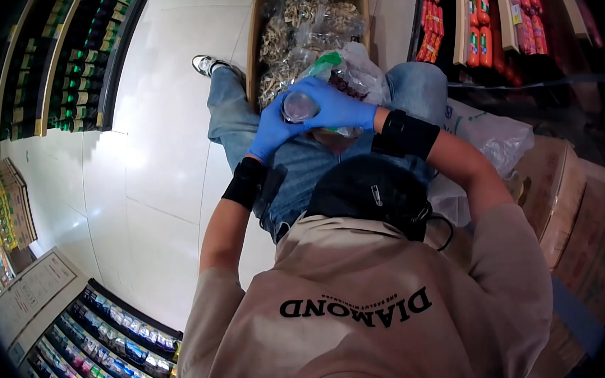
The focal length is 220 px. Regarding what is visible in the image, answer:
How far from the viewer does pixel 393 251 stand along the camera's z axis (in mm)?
321

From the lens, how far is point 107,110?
2.993ft

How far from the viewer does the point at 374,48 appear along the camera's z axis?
87.5 centimetres

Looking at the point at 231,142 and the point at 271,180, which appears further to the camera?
the point at 231,142

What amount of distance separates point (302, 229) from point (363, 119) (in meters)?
0.233

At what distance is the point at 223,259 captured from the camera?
372 mm

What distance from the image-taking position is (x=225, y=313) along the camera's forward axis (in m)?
0.250

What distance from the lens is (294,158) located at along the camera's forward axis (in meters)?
0.506

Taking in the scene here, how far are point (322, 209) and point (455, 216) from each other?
39.4 cm

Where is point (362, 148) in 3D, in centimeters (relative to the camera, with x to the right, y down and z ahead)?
(13.6, -9.2, 48.2)

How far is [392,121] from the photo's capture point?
35.7 centimetres

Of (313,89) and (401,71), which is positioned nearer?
(313,89)

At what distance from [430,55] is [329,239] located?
930mm

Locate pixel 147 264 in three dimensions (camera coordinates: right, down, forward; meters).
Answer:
(-1.107, 0.544, 1.230)

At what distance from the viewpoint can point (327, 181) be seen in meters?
0.419

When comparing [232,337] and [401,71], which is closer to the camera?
[232,337]

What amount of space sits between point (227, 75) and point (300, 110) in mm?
465

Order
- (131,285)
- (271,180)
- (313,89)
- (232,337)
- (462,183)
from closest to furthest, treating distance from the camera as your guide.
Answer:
(232,337) < (462,183) < (313,89) < (271,180) < (131,285)

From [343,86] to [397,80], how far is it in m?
0.151

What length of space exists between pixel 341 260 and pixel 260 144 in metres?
0.295

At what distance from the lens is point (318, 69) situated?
0.461 metres

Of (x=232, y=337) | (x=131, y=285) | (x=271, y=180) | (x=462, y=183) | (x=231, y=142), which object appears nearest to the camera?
(x=232, y=337)

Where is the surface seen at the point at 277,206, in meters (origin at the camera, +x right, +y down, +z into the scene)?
(-0.054, 0.039, 0.484)
